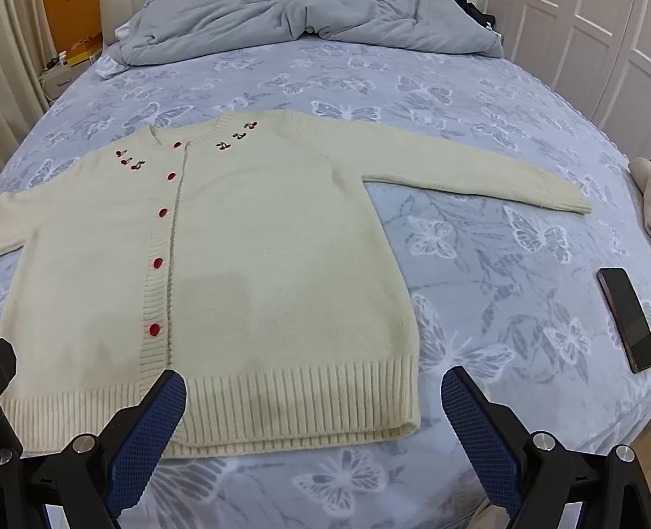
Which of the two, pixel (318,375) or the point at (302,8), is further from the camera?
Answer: point at (302,8)
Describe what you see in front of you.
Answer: A cream knitted cardigan with red buttons is laid out on a bed, with one sleeve stretched out to the right. A dark phone lies near the right edge of the bed, and grey bedding is bunched up at the far end. Two black gripper jaws with blue textured pads reach in from the bottom of the view.
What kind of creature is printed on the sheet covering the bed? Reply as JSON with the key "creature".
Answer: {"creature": "butterfly"}
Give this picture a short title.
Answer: Cream cardigan spread on a bed
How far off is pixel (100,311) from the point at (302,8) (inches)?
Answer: 41.2
